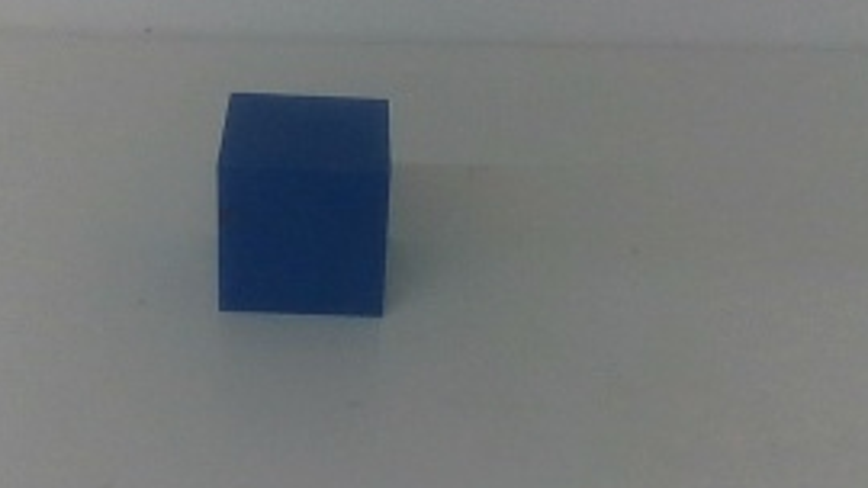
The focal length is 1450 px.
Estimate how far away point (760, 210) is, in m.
0.514
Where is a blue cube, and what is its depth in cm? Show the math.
Pixel: (303, 178)
Opposite edges: (299, 313), (307, 98)
Span in the image = √((307 − 299)² + (313 − 98)²) = 215 px
True span ≈ 6.6 cm
Depth = focal length × true span / span in the image = 1450 × 6.6 / 215 = 44.5 cm
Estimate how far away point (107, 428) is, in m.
0.390
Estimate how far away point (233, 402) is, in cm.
40.3
